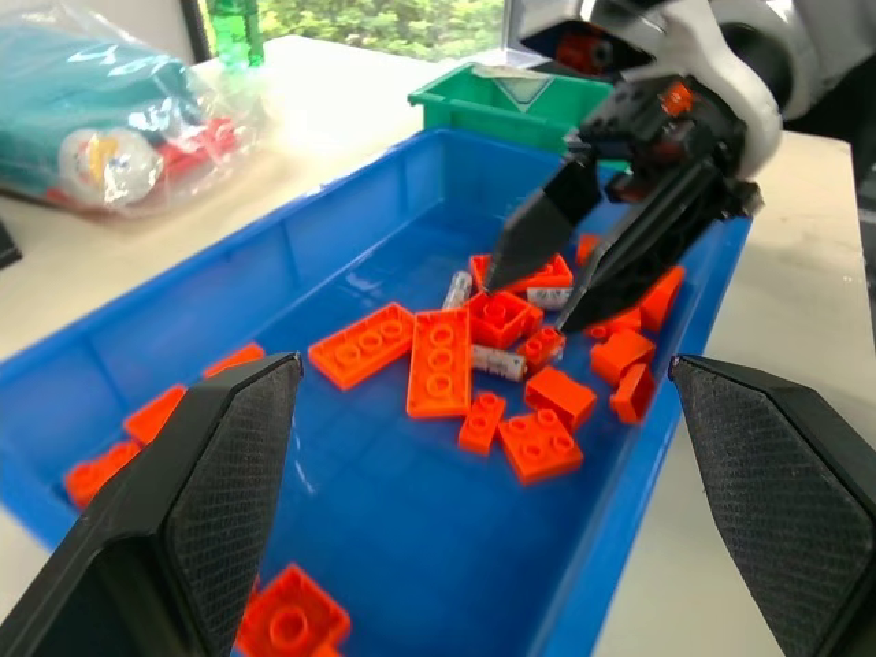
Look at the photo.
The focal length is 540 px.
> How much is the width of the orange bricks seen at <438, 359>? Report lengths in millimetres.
That'd be about 29 mm.
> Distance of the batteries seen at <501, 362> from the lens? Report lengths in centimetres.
Roughly 26.7 cm from the viewpoint.
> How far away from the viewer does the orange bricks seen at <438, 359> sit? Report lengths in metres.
0.261 m from the camera.
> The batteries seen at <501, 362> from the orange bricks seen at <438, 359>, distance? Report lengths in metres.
About 0.031 m.
